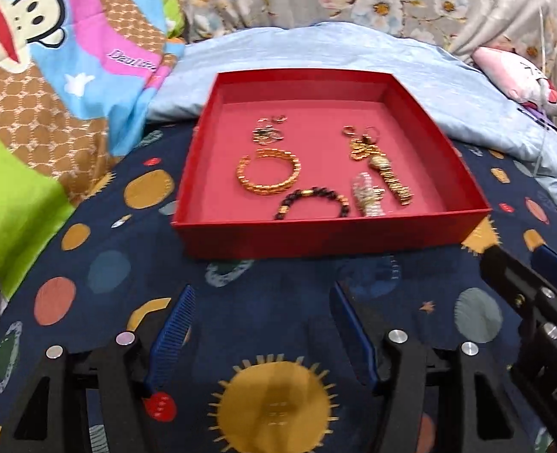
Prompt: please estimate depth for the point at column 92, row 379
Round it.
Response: Roughly 6 centimetres.

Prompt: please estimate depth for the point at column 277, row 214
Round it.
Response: Roughly 21 centimetres.

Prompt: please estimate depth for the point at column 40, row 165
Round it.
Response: Roughly 21 centimetres.

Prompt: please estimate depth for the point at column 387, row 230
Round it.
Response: Roughly 17 centimetres.

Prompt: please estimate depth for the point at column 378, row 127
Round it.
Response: Roughly 30 centimetres.

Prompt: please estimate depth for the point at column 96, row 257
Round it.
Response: Roughly 19 centimetres.

